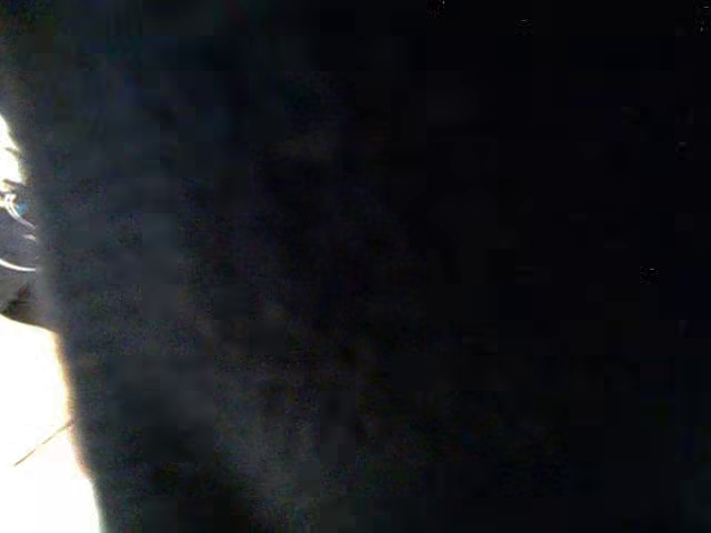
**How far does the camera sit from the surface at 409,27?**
Its depth is about 5.2 centimetres.

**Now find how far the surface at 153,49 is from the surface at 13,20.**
Close to 1.6 centimetres.

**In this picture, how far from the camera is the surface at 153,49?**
5.1 centimetres or so.

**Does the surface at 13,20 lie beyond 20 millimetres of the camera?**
Yep.

